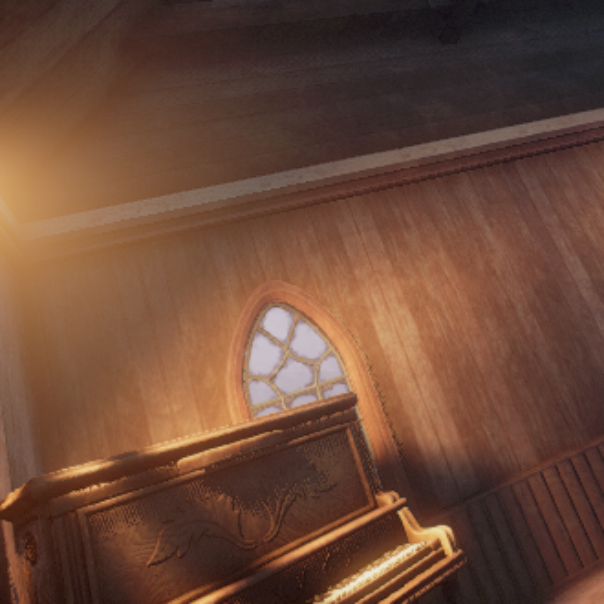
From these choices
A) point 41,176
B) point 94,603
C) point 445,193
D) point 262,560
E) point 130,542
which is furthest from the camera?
point 445,193

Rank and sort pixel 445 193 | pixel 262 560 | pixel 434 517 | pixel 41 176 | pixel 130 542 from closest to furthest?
pixel 130 542
pixel 262 560
pixel 434 517
pixel 41 176
pixel 445 193

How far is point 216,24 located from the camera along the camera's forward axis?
18.3 feet

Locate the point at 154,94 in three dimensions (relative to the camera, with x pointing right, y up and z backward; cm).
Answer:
(-146, 212, -589)

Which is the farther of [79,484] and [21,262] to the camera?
[21,262]

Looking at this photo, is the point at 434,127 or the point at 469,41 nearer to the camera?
the point at 434,127

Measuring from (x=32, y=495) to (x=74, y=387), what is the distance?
2.16 meters

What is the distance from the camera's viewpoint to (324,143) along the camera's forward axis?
19.5 ft

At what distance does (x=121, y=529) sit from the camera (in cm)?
300

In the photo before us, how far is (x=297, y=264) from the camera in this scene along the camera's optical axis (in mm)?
5455

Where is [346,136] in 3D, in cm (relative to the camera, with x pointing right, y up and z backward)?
(49, 177, -601)

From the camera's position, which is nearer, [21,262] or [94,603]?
[94,603]

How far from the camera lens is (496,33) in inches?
267

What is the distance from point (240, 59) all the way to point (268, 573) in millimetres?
4991

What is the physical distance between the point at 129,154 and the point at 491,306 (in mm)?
3755

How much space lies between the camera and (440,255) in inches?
223

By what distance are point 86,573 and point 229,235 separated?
10.4 feet

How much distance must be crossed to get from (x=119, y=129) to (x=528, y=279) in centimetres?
427

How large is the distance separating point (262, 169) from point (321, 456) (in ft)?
9.98

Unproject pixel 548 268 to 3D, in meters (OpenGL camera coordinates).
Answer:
(2.54, 0.36, -5.76)

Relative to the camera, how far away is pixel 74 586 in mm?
2808

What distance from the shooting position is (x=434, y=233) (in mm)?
5728

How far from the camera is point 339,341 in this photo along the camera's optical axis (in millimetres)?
5209
